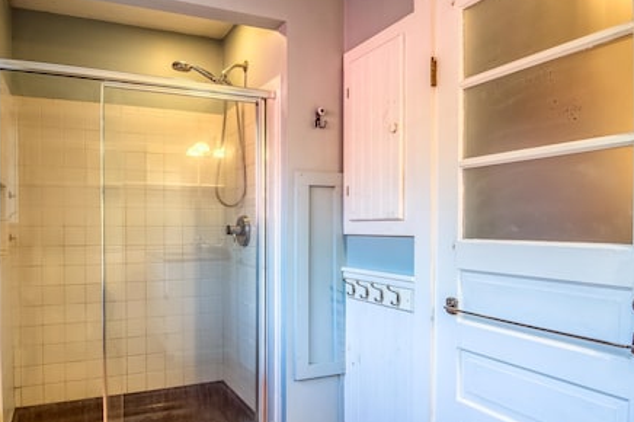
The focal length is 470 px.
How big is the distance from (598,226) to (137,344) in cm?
249

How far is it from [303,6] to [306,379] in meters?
1.85

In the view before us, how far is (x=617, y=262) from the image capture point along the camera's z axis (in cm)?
128

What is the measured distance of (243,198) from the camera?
271 cm

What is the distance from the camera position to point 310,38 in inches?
94.5

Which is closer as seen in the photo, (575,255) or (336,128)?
(575,255)

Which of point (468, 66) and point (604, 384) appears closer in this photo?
point (604, 384)

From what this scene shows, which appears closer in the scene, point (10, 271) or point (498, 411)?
point (498, 411)

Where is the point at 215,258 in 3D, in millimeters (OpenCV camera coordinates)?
(-650, 304, 2931)

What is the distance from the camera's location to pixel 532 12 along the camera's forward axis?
1587 millimetres

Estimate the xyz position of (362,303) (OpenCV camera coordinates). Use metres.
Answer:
(0.22, 0.45, 2.28)

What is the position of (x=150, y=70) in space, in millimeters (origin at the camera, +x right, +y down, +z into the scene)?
(-1108, -924, 3083)

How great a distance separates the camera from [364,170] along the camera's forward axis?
2.26 metres

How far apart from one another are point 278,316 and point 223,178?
0.99 m

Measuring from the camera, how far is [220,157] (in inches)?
114

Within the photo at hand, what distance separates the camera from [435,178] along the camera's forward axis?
1.87 metres

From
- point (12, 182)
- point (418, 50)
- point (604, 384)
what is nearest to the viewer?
point (604, 384)

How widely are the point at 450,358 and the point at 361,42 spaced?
1513 millimetres

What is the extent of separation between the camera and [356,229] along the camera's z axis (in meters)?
2.31

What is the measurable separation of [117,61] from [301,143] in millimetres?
1500

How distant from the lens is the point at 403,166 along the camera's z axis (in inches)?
79.6

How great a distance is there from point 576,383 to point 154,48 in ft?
9.72

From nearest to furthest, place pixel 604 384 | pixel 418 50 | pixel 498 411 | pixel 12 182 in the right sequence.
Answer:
pixel 604 384
pixel 498 411
pixel 418 50
pixel 12 182
